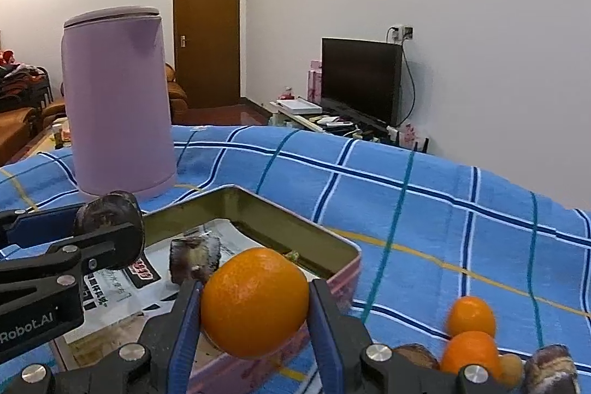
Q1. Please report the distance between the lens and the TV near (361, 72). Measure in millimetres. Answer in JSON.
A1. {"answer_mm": 1755}

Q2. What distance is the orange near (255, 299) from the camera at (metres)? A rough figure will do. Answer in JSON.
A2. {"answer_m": 0.10}

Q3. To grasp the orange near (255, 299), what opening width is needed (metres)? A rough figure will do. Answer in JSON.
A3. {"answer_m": 0.04}

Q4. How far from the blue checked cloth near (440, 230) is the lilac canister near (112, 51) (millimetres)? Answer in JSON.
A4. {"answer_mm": 382}

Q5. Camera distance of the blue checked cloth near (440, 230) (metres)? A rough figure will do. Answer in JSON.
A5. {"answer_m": 0.29}

